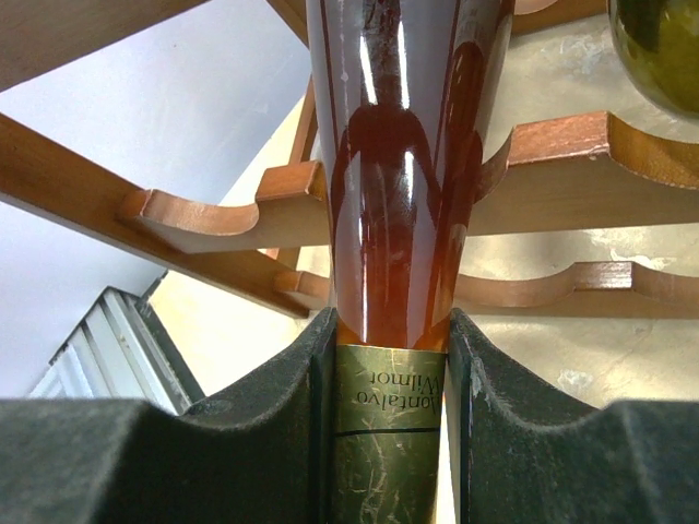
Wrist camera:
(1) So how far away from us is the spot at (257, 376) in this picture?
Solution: About 9.4 centimetres.
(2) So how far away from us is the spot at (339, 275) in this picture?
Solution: About 12.5 centimetres.
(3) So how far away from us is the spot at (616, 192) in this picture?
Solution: About 11.9 centimetres.
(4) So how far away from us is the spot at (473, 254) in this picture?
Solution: About 28.7 centimetres.
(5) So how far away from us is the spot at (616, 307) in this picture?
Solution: About 21.5 centimetres.
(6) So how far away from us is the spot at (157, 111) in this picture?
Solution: About 42.6 centimetres.
